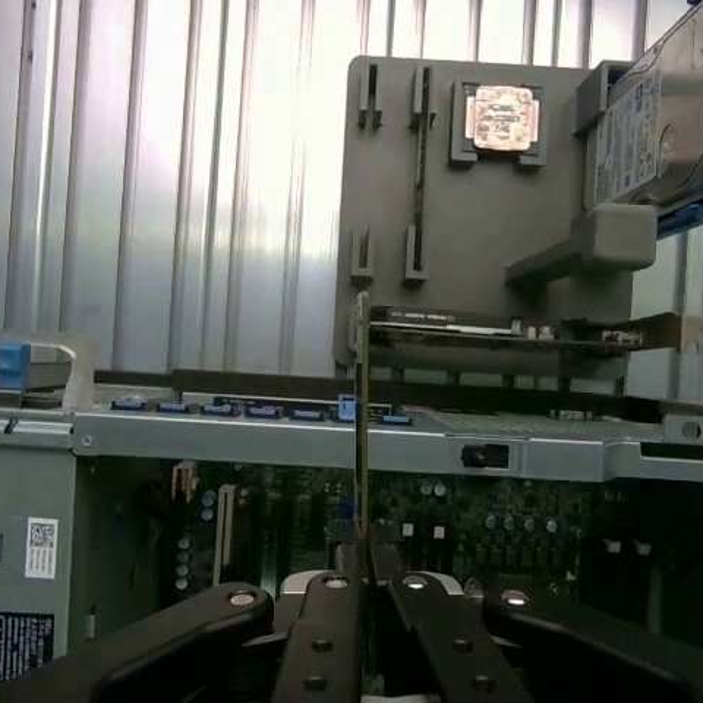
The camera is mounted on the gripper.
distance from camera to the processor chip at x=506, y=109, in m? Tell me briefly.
0.389 m from the camera.

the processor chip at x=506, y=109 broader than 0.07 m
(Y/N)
N.

